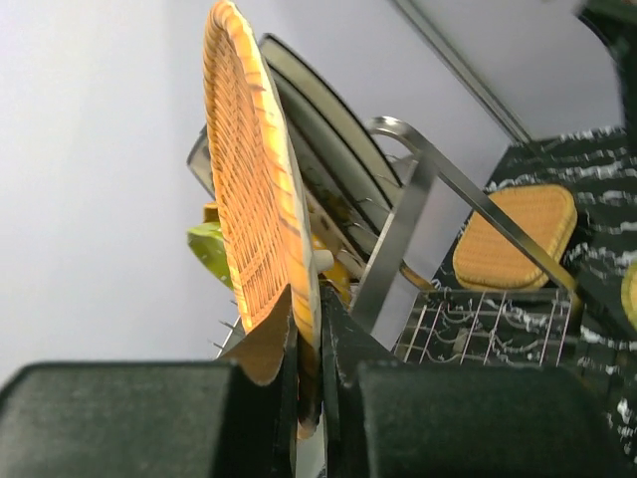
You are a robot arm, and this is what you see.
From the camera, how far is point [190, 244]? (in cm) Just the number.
43.1

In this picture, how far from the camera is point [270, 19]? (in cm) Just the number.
66.1

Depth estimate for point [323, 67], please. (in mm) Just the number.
706

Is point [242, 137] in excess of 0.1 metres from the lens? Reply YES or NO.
YES

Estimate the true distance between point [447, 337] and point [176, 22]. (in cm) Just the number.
68.9

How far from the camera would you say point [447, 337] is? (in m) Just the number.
0.684

